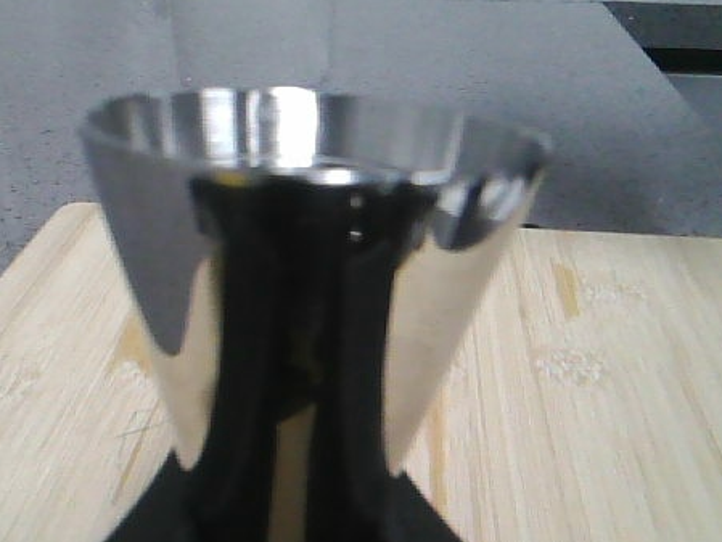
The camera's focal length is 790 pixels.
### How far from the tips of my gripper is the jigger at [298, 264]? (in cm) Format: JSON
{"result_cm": 6.5}

